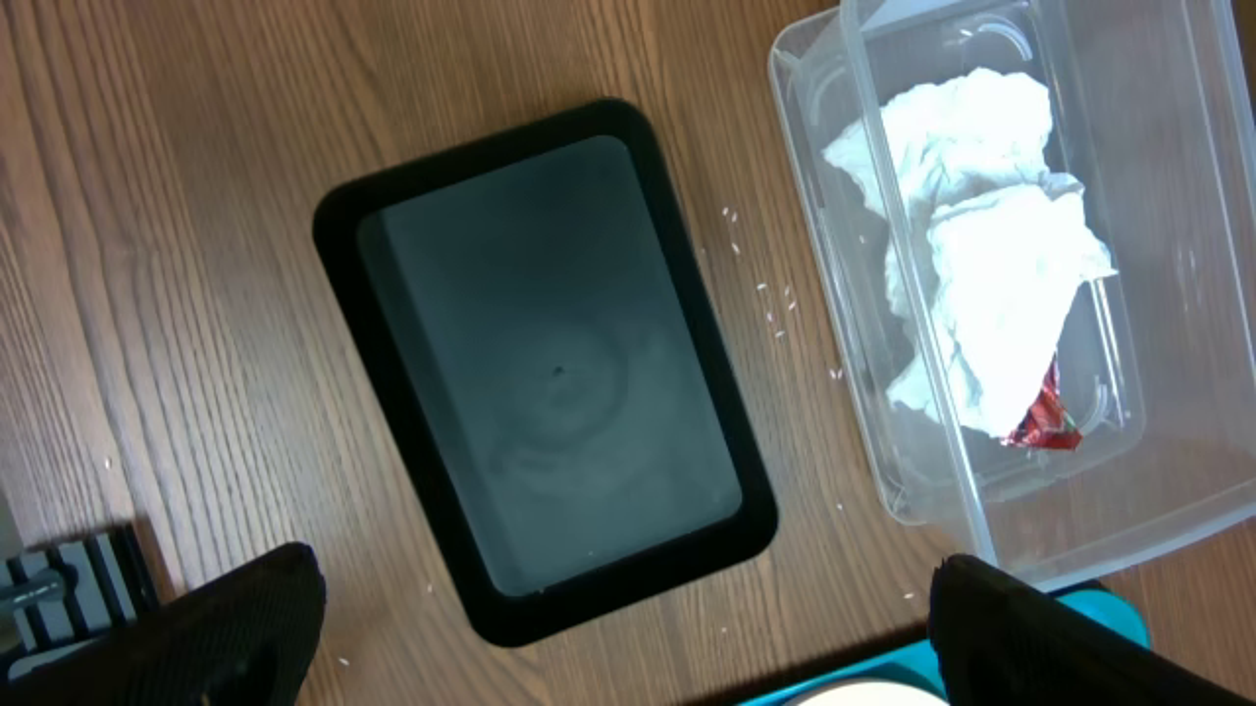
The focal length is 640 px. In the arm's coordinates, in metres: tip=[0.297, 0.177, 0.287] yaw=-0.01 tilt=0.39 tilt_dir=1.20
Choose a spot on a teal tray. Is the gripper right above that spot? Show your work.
Teal tray: pixel (905, 665)
Where the gripper would land: (559, 365)
Error right in the picture ≈ 0.232 m
Error up in the picture ≈ -0.205 m
Picture right, in the arm's axes = (cos(yaw), sin(yaw)) = (cos(-0.01), sin(-0.01)) = (1.000, -0.010)
Picture up, in the arm's axes = (-sin(yaw), cos(yaw)) = (0.010, 1.000)
Move = error right · picture right + error up · picture up = 0.232 · (1.000, -0.010) + (-0.205) · (0.010, 1.000) = (0.230, -0.207) m
Goal = tip + move = (0.297, 0.177) + (0.230, -0.207) = (0.527, -0.030) m
Length of the move = √(0.230² + (-0.207)²) = 0.309 m
Lined up (within 0.02 m)? 0.309 ≥ 0.02, so no
